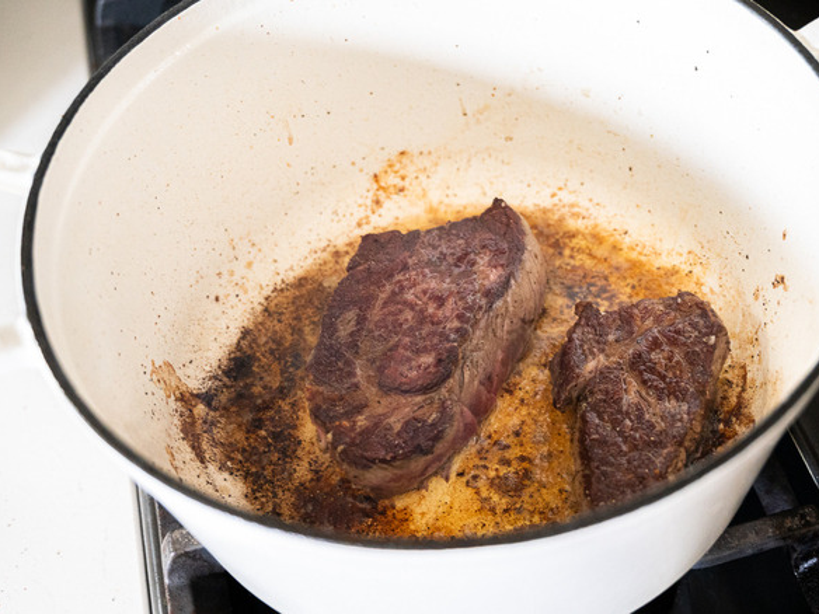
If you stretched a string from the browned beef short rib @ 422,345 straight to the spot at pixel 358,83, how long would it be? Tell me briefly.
It comes to 0.120 m.
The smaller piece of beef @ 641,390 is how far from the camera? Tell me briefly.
Roughly 0.424 m from the viewpoint.
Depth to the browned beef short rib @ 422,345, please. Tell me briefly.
The browned beef short rib @ 422,345 sits about 0.430 m away.
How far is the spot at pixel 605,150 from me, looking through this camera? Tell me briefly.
About 0.504 m from the camera.
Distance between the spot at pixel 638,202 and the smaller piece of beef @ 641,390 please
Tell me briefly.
roughly 0.107 m
